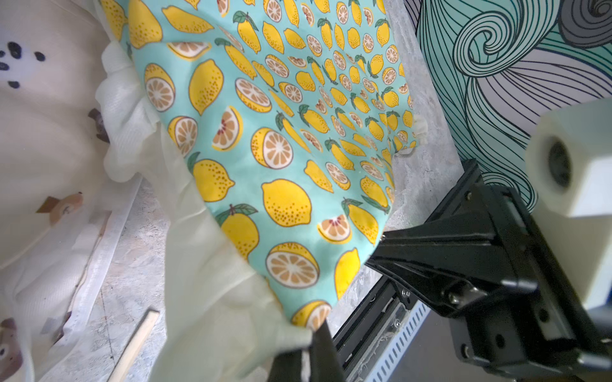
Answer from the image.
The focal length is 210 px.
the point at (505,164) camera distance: 51.5 centimetres
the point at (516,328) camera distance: 11.8 centimetres
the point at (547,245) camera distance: 12.7 centimetres
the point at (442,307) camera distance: 15.5 centimetres
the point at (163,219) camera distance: 21.8 centimetres
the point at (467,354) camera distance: 14.2 centimetres
